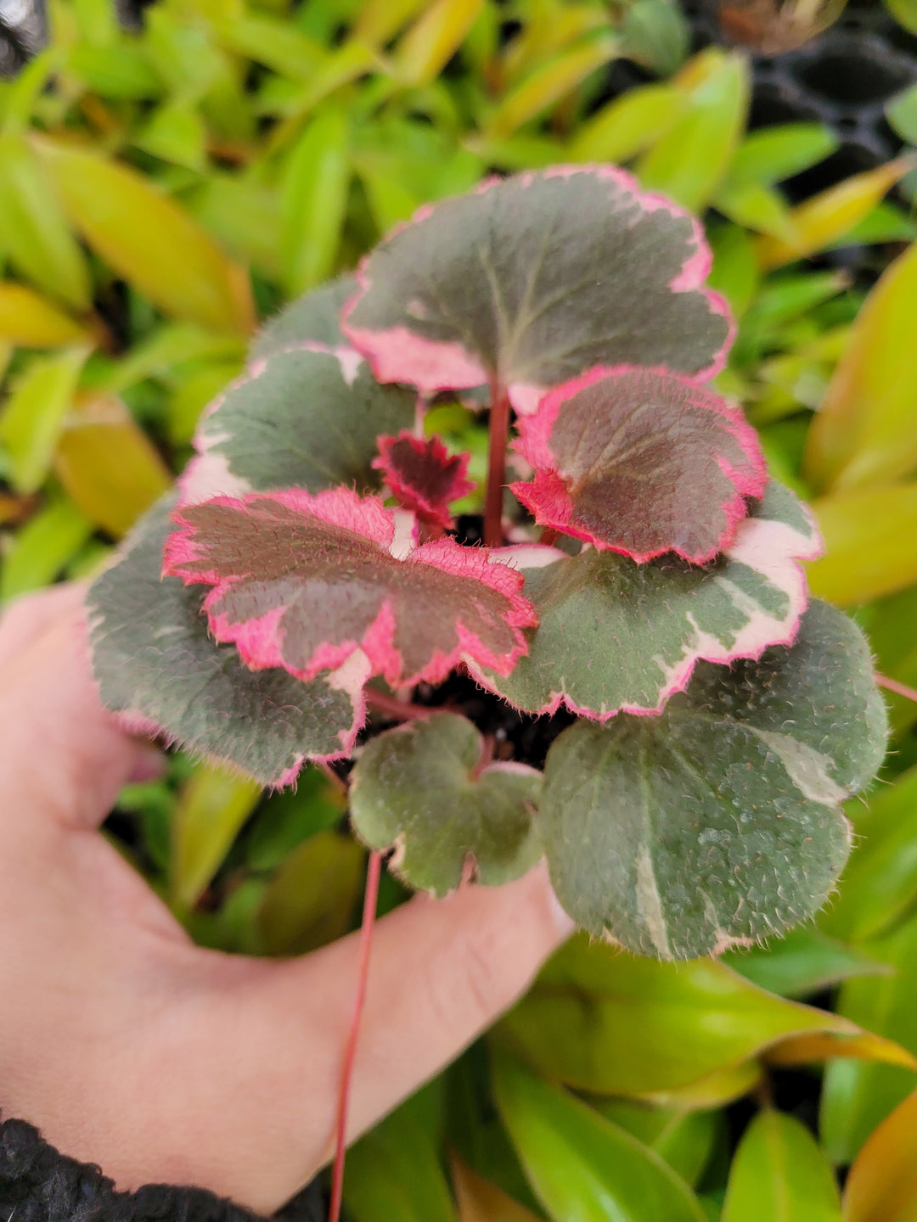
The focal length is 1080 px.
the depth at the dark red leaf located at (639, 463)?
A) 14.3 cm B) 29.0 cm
A)
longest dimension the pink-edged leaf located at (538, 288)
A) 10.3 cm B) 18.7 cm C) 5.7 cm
C)
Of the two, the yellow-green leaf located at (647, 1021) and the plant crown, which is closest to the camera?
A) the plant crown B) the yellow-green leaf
A)
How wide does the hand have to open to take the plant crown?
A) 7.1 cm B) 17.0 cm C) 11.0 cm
C)
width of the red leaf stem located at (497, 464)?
0.3 cm
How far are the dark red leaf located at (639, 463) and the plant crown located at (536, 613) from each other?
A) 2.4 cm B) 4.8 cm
A)
